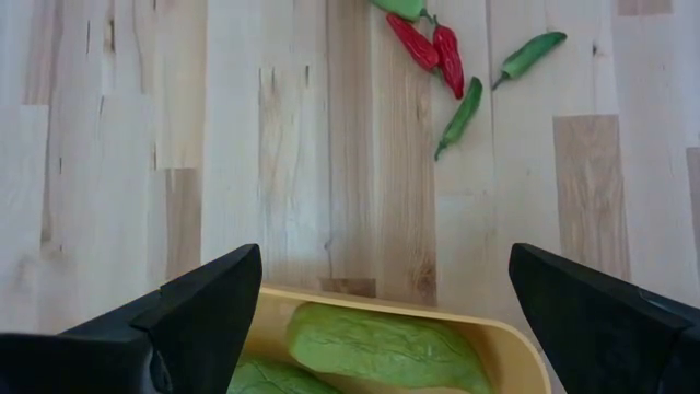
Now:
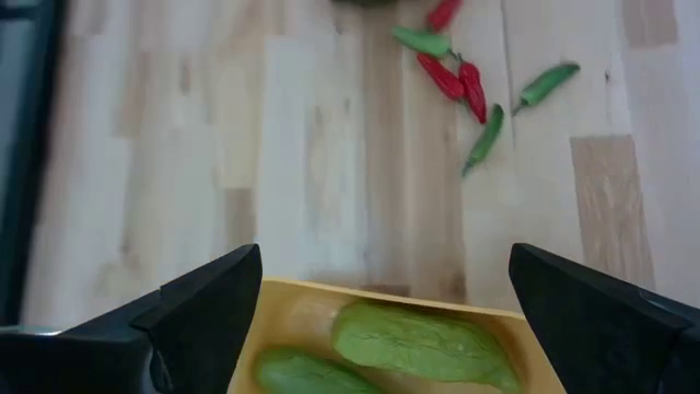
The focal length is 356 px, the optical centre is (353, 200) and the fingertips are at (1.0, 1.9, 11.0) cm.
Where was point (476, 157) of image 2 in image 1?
[450, 137]
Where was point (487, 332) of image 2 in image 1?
[457, 333]
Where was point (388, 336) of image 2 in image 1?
[350, 340]
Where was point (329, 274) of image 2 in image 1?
[285, 266]
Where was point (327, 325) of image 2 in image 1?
[281, 328]
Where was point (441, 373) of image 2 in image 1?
[407, 379]
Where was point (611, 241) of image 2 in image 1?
[589, 230]
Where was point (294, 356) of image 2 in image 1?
[245, 363]
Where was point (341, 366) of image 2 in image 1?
[298, 372]
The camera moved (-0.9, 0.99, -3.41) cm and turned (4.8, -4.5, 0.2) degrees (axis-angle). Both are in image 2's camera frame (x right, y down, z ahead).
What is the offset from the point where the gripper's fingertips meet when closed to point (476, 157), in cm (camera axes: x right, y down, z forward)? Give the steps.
Match in image 1: (450, 137)
Lens distortion: small
With the camera's turn undone = (450, 137) rotated by (-4.8, 4.5, -0.2) degrees = (479, 166)
Shift in y = 166 − 157 = 9 px, too small to triangulate
Estimated depth ≈ 28.2 cm
Right of the camera = (x − centre x) × depth ÷ focal length = (476 − 353) × 28.2 ÷ 356 = 9.7 cm
Down from the camera = (y − centre y) × depth ÷ focal length = (157 − 200) × 28.2 ÷ 356 = -3.4 cm
From the fingertips = (right, down, depth) − fingertips = (9.7, -3.4, 28.2) − (1.0, 1.9, 11.0) = (8.7, -5.3, 17.2) cm
Between the fingers? no
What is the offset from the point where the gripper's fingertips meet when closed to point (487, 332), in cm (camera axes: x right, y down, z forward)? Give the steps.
Match in image 1: (457, 333)
Lens distortion: small
With the camera's turn undone = (457, 333) rotated by (-4.8, 4.5, -0.2) degrees = (493, 372)
Shift in y = 372 − 332 = 40 px
Pixels from centre = 372 − 200 = 172 px
Depth = (focal length × move down − pixels from centre × move ahead) ÷ shift = (356 × 0.99 − 172 × (-3.41)) ÷ 40 = (352.44 − (-586.52)) ÷ 40 = 938.96 ÷ 40 = 23.5 cm
Right of the camera = (x − centre x) × depth ÷ focal length = (487 − 353) × 23.5 ÷ 356 = 8.8 cm
Down from the camera = (y − centre y) × depth ÷ focal length = (332 − 200) × 23.5 ÷ 356 = 8.7 cm
From the fingertips = (right, down, depth) − fingertips = (8.8, 8.7, 23.5) − (1.0, 1.9, 11.0) = (7.8, 6.8, 12.5) cm
Between the fingers? no
